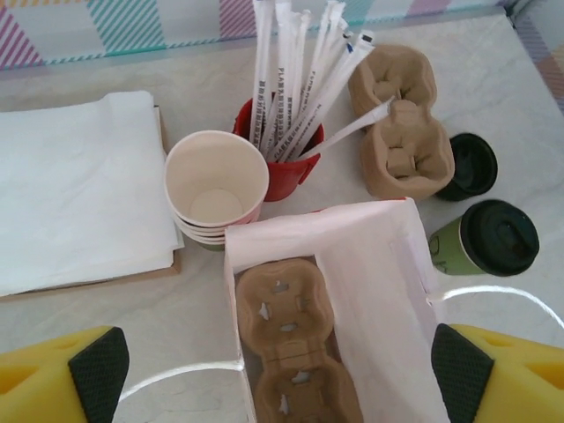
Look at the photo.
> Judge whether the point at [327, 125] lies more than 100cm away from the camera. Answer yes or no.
no
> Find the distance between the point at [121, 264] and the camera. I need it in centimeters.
36.5cm from the camera.
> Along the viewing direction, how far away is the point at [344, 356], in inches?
Depth: 15.0in.
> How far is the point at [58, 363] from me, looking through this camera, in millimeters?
Roughly 69mm.
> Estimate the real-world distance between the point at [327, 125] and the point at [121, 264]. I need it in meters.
They're about 0.346m apart.
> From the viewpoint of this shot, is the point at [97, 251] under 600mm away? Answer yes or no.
yes
